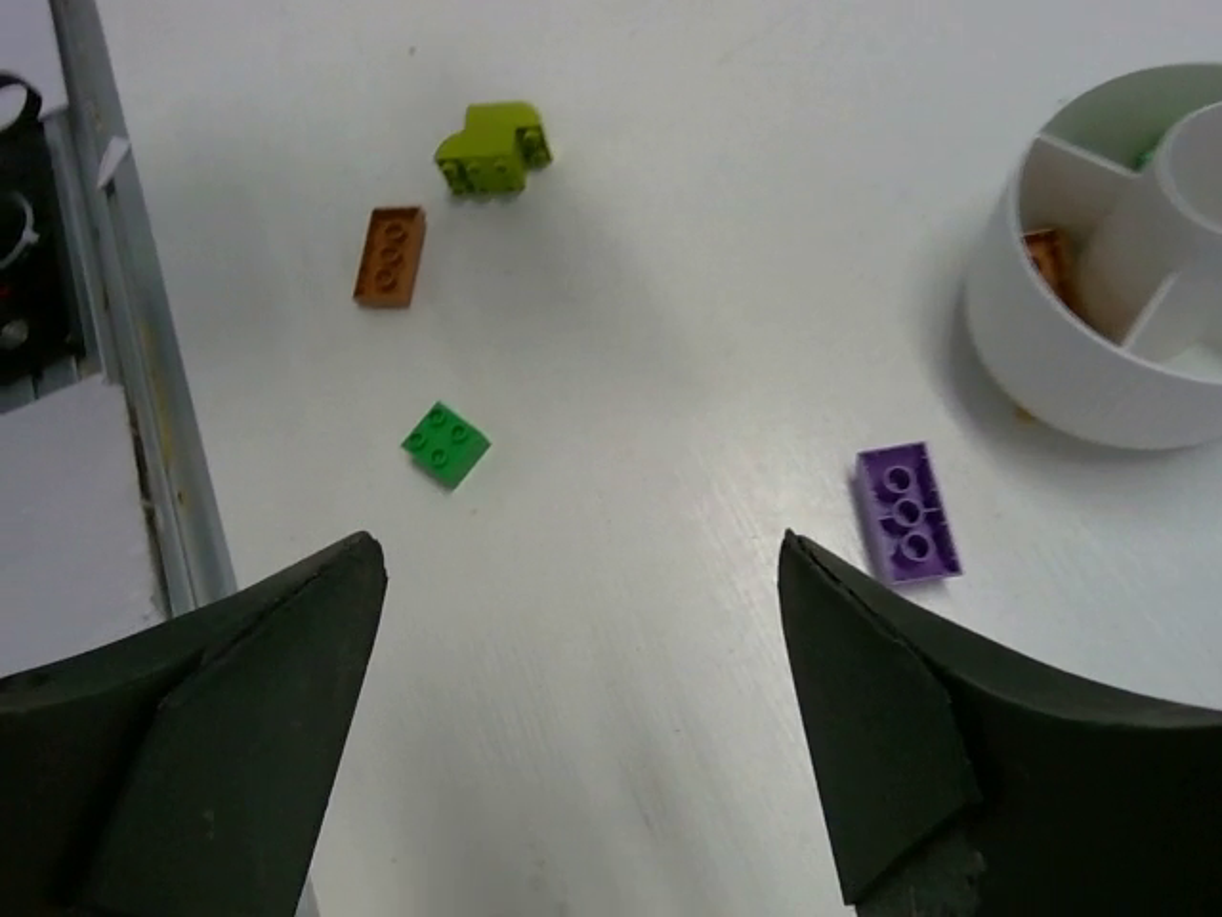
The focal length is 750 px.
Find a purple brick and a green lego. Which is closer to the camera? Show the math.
Purple brick: pixel (909, 543), depth ≈ 34.3 cm
Green lego: pixel (443, 444), depth ≈ 38.9 cm
Depths: 34.3 < 38.9
Answer: purple brick
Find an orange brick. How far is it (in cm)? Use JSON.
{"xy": [396, 228], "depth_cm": 45.1}
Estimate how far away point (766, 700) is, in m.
0.342
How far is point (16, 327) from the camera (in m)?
0.472
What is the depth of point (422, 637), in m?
0.376
